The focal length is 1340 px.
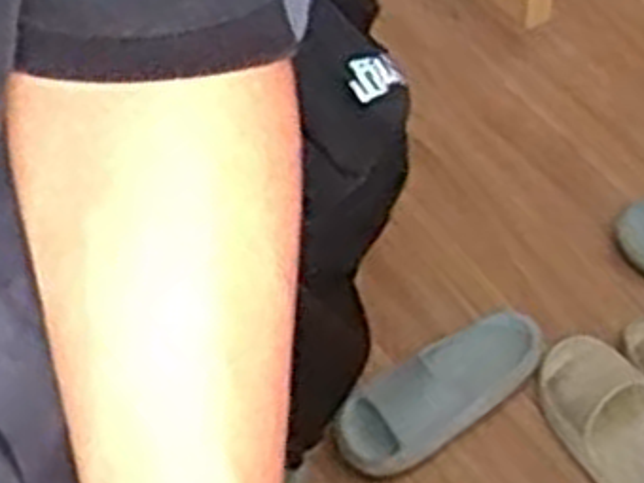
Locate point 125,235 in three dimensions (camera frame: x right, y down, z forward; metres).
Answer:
(-0.054, -0.001, 0.378)

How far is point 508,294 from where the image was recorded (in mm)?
1601

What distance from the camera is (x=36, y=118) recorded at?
1.269 feet

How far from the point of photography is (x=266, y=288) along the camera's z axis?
0.381m

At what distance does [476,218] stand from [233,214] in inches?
52.67

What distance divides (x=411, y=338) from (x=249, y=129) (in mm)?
1225

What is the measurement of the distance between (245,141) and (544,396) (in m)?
1.151

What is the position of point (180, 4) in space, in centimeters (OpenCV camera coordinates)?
(-3.5, -5.9, 34.0)

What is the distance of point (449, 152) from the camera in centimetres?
178.4

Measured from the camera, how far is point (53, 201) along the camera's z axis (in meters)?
0.387

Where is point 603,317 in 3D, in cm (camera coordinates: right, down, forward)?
(32.8, 8.8, 154.2)

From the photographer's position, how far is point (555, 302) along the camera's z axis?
1.572 m

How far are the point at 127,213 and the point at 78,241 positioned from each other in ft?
0.058

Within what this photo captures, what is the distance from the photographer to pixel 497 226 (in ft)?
5.511

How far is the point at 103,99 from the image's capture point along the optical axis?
14.91 inches

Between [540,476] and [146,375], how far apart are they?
109.8cm

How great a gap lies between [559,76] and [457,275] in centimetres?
41.2

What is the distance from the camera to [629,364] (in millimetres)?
1475
